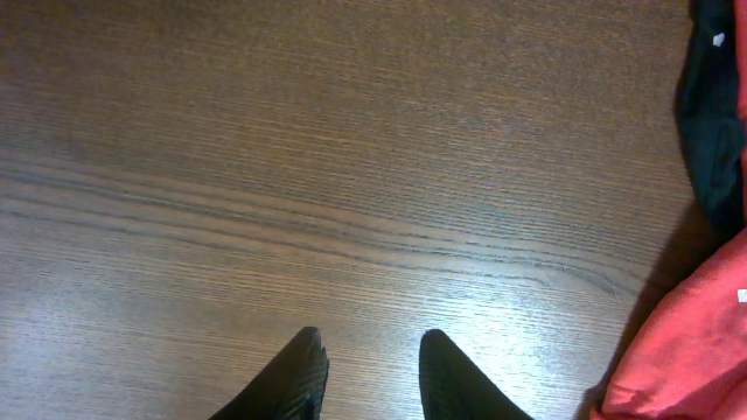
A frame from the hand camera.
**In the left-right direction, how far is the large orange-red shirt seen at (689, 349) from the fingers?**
7.4 in right.

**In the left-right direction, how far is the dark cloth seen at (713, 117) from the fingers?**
6.8 in right.

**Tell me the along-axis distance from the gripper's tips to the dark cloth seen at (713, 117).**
4.8 in.

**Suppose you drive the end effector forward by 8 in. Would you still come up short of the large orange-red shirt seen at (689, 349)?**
No.

